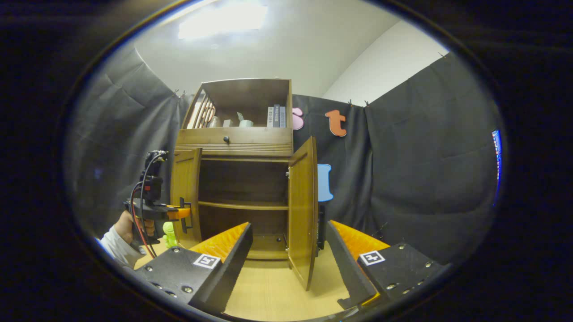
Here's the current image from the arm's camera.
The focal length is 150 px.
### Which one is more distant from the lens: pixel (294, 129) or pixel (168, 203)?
From the camera's viewpoint, the farther of pixel (294, 129) and pixel (168, 203) is pixel (294, 129).

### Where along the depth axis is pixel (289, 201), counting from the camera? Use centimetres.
From the look of it, pixel (289, 201) is 56.8 cm from the camera.

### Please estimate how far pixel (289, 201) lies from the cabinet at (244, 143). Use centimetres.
The estimated distance from the cabinet at (244, 143) to pixel (289, 201) is 34.3 cm.

